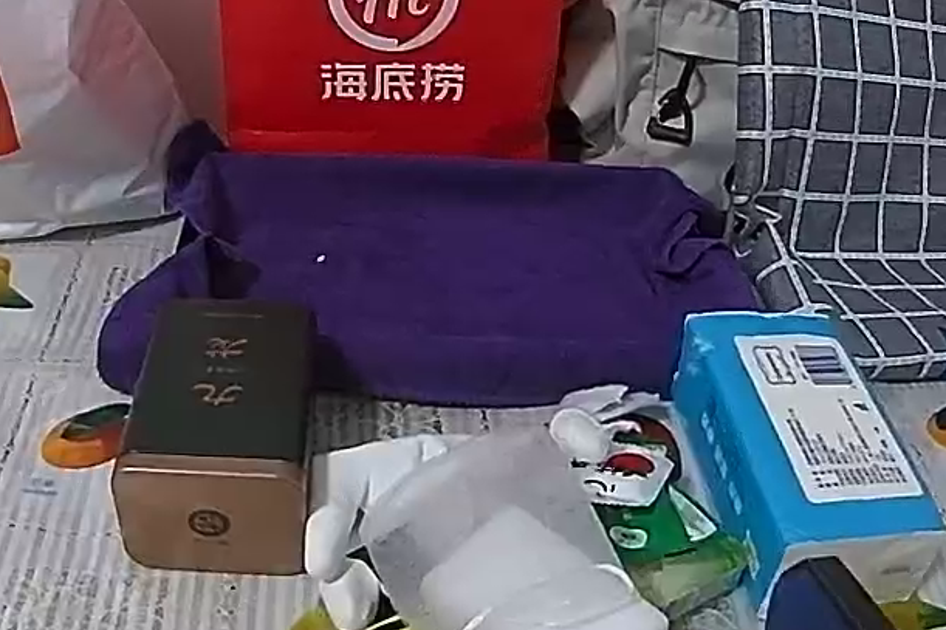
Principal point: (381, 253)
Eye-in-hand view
Q1. In the camera's frame, with x right, y down, z forward, what is the (x, y, z) position of the blue tissue pack in millimetres?
A1. [191, 71, 396]

